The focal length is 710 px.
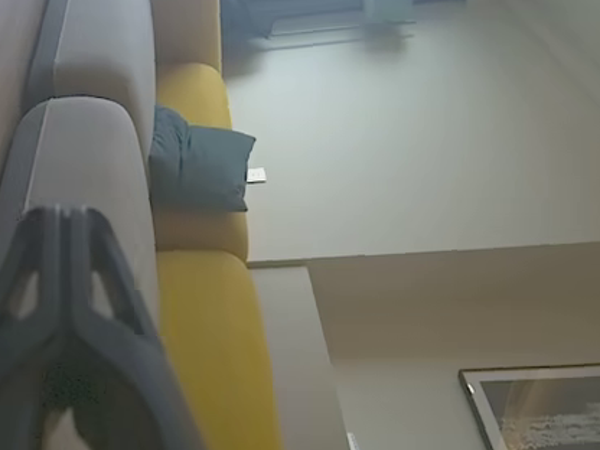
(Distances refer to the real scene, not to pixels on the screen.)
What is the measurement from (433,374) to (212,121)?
1129 millimetres

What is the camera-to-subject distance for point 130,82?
1.92 metres

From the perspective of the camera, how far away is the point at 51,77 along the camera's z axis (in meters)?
1.85

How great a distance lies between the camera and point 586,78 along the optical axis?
3.52 metres

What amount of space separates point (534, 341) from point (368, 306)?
1.776ft

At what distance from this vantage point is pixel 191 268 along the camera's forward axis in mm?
2123

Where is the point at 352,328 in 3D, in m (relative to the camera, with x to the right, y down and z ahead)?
(0.166, 0.363, 2.754)

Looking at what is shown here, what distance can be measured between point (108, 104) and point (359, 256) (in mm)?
1195

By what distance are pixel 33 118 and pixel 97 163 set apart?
0.28m

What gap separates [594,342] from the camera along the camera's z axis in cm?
281.6

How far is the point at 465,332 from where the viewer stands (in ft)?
9.16

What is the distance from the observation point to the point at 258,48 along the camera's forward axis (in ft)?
12.05

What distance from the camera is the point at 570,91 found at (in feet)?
11.43

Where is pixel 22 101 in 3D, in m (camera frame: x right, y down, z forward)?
(-0.762, -0.339, 1.874)

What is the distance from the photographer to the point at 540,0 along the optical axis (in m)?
3.93

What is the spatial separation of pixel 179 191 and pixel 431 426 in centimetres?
108.6

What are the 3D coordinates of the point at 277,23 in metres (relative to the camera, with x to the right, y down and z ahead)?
(-0.110, -1.066, 3.833)
